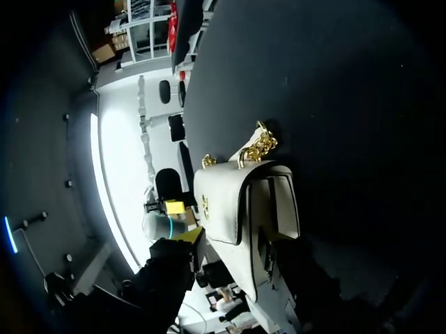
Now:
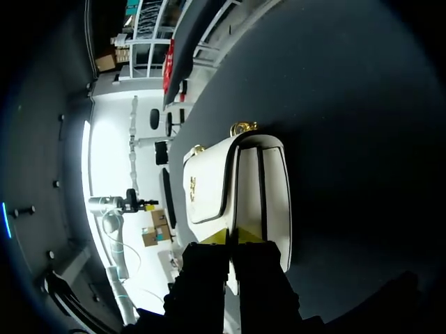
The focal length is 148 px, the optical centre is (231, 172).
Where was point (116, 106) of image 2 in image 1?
[123, 92]
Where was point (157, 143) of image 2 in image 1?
[171, 118]
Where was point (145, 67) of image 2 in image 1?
[148, 50]
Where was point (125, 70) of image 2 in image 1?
[127, 56]
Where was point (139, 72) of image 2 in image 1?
[142, 55]
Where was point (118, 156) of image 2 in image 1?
[131, 142]
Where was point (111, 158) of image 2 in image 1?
[124, 146]
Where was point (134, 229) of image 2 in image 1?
hidden
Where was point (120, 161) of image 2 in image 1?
[133, 147]
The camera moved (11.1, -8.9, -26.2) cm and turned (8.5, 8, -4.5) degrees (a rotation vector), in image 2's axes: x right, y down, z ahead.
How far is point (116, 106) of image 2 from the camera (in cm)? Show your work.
Same point in image 1: (123, 92)
Lens distortion: too large to triangulate
Depth by eye: about 243.0 cm
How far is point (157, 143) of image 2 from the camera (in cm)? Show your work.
Same point in image 1: (171, 118)
Lens distortion: too large to triangulate
Depth by eye: about 174.8 cm
